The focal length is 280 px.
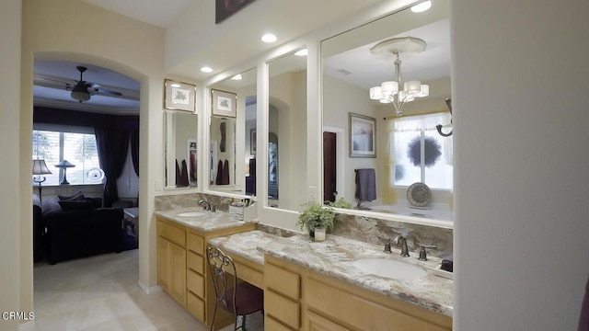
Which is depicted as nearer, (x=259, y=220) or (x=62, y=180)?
(x=259, y=220)

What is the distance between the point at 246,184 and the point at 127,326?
164 centimetres

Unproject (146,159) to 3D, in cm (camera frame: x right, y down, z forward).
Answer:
(-171, -7, 322)

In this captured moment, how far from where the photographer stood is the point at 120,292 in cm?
310

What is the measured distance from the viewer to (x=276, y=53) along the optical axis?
2.49 metres

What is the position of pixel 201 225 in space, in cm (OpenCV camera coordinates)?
(-82, 53, 243)

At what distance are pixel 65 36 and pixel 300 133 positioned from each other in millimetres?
2461

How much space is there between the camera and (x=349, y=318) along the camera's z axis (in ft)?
4.20

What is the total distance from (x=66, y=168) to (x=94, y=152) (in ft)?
2.27

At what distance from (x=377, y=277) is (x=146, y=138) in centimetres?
298

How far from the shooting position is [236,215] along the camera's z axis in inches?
110

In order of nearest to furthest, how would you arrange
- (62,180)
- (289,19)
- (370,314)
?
(370,314) < (289,19) < (62,180)

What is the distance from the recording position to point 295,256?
1.53 m

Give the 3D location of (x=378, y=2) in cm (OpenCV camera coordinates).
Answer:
(53, -104, 176)

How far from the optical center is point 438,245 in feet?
5.02

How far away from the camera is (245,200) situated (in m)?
2.87

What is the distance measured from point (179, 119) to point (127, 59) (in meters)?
0.83

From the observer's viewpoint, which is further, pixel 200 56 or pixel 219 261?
pixel 200 56

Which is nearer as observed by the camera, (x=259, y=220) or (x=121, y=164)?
(x=259, y=220)

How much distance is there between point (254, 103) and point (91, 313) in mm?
2557

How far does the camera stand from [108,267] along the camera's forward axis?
386 cm

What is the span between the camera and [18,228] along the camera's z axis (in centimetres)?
228

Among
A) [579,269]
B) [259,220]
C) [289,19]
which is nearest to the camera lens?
[579,269]
